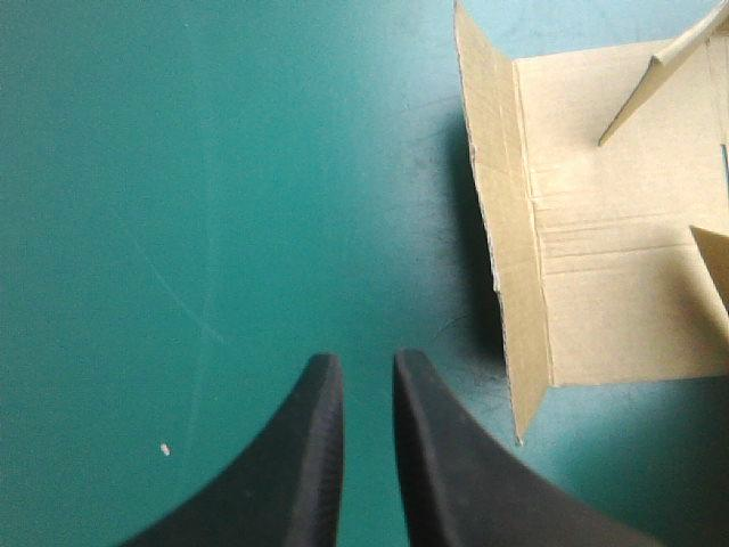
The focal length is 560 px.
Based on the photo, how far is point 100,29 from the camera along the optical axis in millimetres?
338

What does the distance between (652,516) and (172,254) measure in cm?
29.2

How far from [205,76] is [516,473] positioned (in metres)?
0.305

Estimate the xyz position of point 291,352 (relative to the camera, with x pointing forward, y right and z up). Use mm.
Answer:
(316, -39, -60)

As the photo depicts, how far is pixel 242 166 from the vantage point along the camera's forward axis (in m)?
0.323

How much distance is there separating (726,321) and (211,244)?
27.5 centimetres

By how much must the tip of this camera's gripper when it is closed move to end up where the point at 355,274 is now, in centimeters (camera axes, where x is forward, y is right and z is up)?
(19.4, -0.4, 1.6)

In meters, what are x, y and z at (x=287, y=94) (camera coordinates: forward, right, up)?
(0.321, -0.041, 0.086)

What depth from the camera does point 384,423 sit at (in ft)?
1.012

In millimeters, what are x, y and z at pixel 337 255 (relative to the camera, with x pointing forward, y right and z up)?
(315, -13, -6)

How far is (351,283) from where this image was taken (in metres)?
0.313

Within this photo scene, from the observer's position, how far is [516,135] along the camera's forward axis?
0.293 meters

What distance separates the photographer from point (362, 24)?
31.8 centimetres

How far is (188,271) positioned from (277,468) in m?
0.265

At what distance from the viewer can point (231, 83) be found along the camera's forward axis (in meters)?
0.325

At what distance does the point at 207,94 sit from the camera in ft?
1.073

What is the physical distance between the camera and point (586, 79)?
0.982 feet

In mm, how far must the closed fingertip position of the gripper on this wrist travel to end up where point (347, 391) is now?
198

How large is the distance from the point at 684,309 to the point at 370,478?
7.30 inches

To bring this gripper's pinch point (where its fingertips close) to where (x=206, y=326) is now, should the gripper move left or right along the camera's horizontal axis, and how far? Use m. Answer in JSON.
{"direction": "left", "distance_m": 0.089}

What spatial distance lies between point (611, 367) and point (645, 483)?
0.062 m

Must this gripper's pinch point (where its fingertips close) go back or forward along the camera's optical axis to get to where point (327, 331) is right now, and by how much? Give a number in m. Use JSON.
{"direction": "forward", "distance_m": 0.194}
